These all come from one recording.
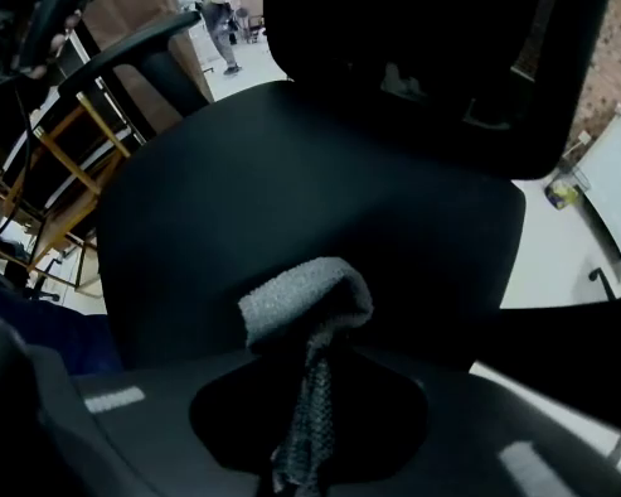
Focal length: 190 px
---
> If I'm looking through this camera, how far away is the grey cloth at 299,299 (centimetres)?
10 cm
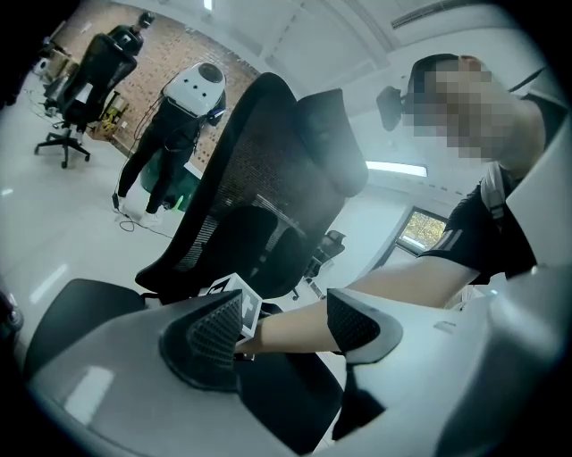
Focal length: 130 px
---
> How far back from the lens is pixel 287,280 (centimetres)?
48 cm
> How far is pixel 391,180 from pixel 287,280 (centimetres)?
320 cm
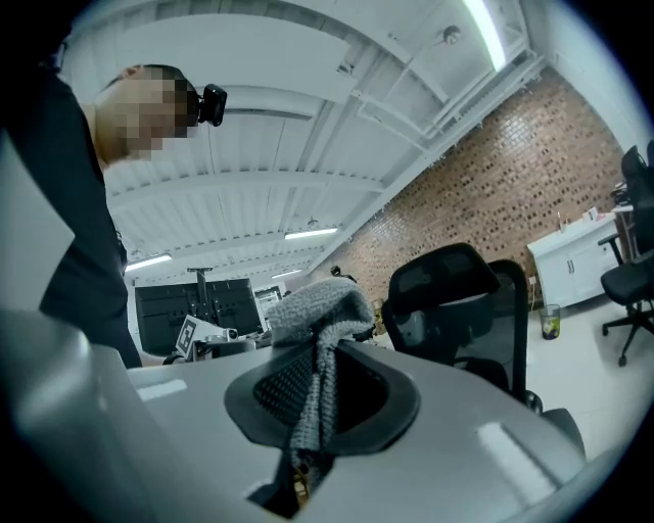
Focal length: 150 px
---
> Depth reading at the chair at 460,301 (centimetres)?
40 cm
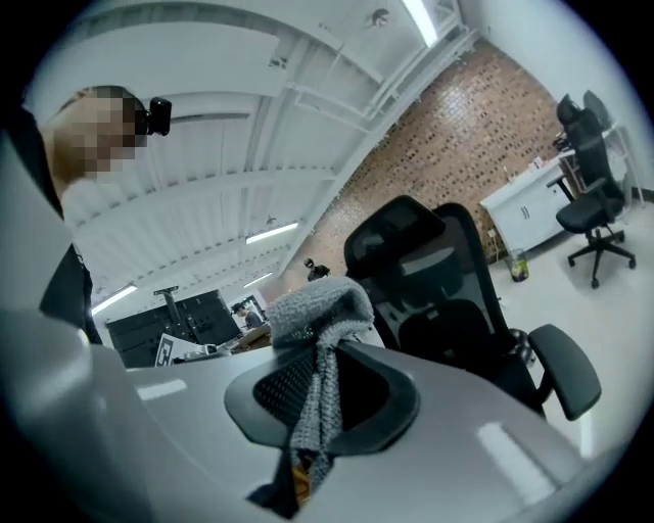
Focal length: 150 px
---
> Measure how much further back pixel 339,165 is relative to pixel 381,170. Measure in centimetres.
44 cm
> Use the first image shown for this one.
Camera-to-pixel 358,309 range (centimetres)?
11 cm
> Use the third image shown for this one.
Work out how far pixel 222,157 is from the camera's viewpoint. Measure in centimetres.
137 cm
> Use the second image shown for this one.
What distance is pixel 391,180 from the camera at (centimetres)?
240 cm
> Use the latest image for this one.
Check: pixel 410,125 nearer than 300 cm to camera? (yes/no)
yes
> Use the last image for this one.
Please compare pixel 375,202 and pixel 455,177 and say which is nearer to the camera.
pixel 455,177
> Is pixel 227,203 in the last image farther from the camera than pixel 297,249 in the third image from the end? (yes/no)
yes
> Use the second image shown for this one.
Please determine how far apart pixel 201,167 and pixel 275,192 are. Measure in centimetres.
199 cm
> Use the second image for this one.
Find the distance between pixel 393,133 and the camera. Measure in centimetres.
153 cm
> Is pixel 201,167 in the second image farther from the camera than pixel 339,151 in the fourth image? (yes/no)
no
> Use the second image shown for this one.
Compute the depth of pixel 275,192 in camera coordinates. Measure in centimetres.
33 cm
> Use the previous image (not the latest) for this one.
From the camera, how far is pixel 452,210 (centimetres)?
192 cm
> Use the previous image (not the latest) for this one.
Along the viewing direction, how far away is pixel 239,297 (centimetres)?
153 cm
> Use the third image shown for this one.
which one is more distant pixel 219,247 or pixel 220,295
pixel 219,247
